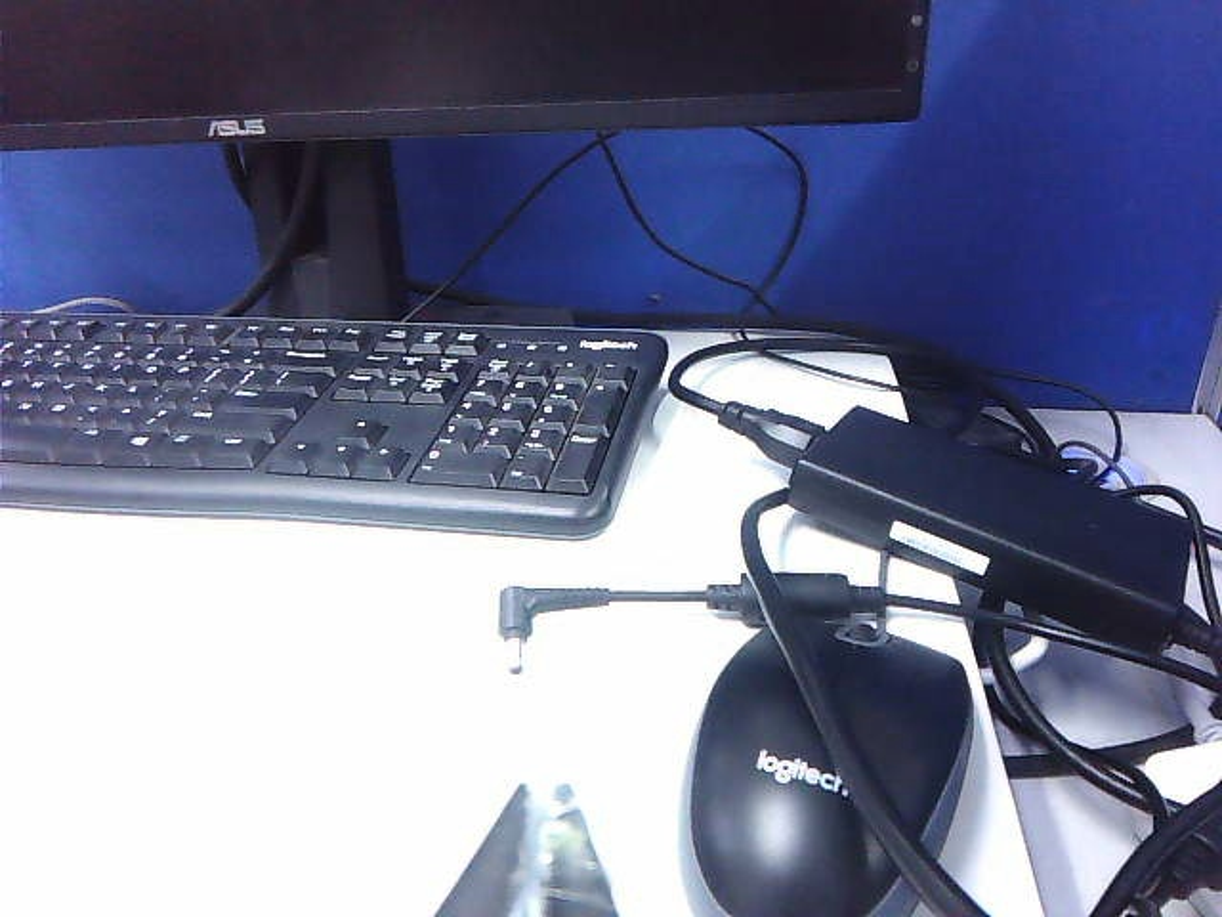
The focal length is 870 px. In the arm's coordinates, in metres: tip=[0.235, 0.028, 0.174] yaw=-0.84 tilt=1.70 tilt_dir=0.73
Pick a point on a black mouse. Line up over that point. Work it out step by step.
Black mouse: pixel (821, 784)
Spot straight below the gripper: below the image
Error right in the image ≈ 0.047 m
Error up in the image ≈ 0.075 m
Image right, in the arm's axes = (cos(yaw), sin(yaw)) = (cos(-0.84), sin(-0.84)) = (0.667, -0.745)
Image up, in the arm's axes = (-sin(yaw), cos(yaw)) = (0.745, 0.667)
Move = error right · image right + error up · image up = 0.047 · (0.667, -0.745) + 0.075 · (0.745, 0.667) = (0.087, 0.015) m
Target = tip + move = (0.235, 0.028) + (0.087, 0.015) = (0.322, 0.043) m
Length of the move = √(0.087² + 0.015²) = 0.088 m
Lined up to begin with (within 0.02 m)? 0.088 ≥ 0.02, so no
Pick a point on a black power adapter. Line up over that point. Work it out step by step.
Black power adapter: pixel (993, 516)
Spot straight below the gripper: below the image
Error right in the image ≈ 0.131 m
Error up in the image ≈ 0.201 m
Image right, in the arm's axes = (cos(yaw), sin(yaw)) = (cos(-0.84), sin(-0.84)) = (0.667, -0.745)
Image up, in the arm's axes = (-sin(yaw), cos(yaw)) = (0.745, 0.667)
Move = error right · image right + error up · image up = 0.131 · (0.667, -0.745) + 0.201 · (0.745, 0.667) = (0.237, 0.036) m
Target = tip + move = (0.235, 0.028) + (0.237, 0.036) = (0.472, 0.064) m
Length of the move = √(0.237² + 0.036²) = 0.240 m
Lined up to begin with (within 0.02 m)? 0.240 ≥ 0.02, so no
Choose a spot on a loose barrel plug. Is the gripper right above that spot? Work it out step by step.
Loose barrel plug: pixel (516, 621)
Spot straight below the gripper: below the image
Error right in the image ≈ -0.034 m
Error up in the image ≈ 0.164 m
Image right, in the arm's axes = (cos(yaw), sin(yaw)) = (cos(-0.84), sin(-0.84)) = (0.667, -0.745)
Image up, in the arm's axes = (-sin(yaw), cos(yaw)) = (0.745, 0.667)
Move = error right · image right + error up · image up = -0.034 · (0.667, -0.745) + 0.164 · (0.745, 0.667) = (0.100, 0.135) m
Target = tip + move = (0.235, 0.028) + (0.100, 0.135) = (0.335, 0.163) m
Length of the move = √(0.100² + 0.135²) = 0.168 m
Lined up (within 0.02 m)? 0.168 ≥ 0.02, so no
